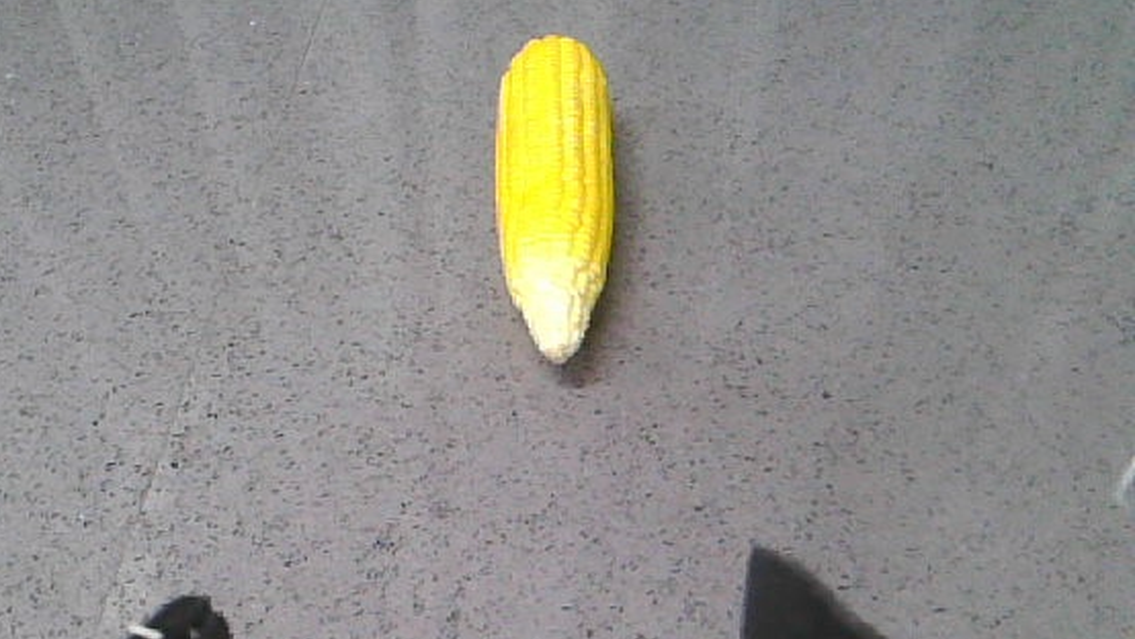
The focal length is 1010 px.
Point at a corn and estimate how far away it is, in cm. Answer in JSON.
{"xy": [554, 103], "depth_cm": 41.9}
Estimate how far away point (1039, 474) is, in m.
0.34
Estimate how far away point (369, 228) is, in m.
0.44
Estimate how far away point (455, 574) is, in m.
0.32
